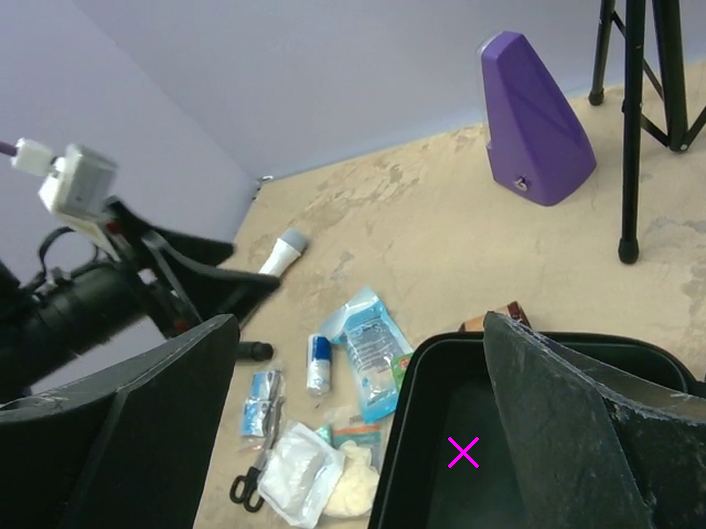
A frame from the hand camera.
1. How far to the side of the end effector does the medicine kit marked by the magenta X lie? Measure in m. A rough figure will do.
right 0.10
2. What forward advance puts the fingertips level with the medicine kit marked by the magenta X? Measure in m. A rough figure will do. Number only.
0.05
